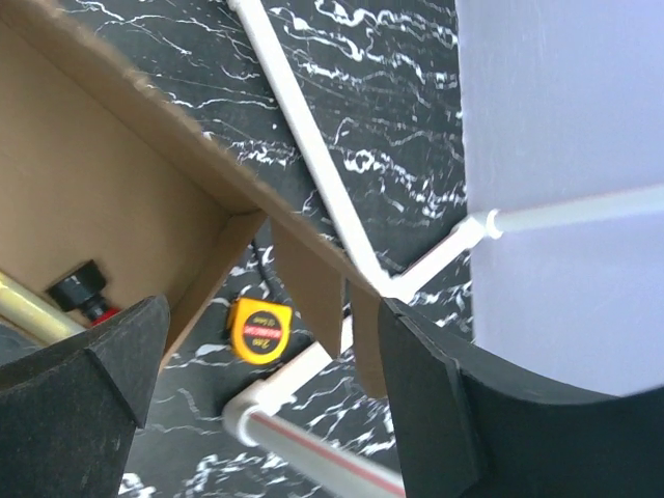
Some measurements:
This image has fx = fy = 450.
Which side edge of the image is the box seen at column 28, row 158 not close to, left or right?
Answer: right
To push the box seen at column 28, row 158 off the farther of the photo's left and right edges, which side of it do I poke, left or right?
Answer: left
